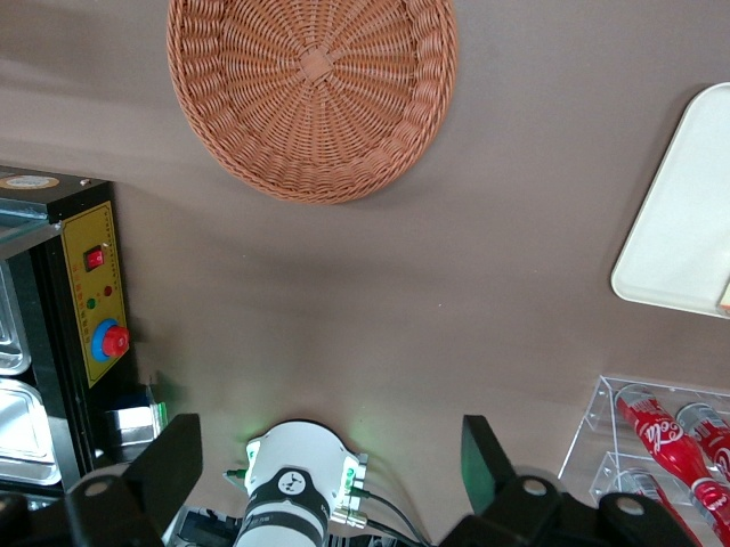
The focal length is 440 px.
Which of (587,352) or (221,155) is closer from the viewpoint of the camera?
(221,155)

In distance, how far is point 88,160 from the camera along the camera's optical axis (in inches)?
22.03

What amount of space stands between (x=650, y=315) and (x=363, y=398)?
16.67 inches

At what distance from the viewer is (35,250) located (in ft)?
1.523

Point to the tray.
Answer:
(678,227)

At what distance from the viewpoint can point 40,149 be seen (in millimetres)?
558

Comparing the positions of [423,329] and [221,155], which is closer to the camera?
[221,155]

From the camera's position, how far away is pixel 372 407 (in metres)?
0.695

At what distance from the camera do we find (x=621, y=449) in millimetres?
661

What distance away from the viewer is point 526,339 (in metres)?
0.623

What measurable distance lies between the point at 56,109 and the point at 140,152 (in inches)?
4.24

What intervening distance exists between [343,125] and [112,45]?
278 mm

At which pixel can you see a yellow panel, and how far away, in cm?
[97,302], 56.3 cm

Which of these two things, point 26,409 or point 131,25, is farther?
point 26,409

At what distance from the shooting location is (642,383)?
0.641 metres

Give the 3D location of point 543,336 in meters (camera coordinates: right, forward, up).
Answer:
(0.246, 0.619, -0.080)

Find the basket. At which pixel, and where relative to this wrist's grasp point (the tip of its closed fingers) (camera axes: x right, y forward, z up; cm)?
[311,92], offset (-5.1, 33.5, 26.4)

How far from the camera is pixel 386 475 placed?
2.486 ft

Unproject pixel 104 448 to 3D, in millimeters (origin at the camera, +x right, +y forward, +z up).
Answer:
(-384, 640, -246)

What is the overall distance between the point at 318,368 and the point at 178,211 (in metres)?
0.299
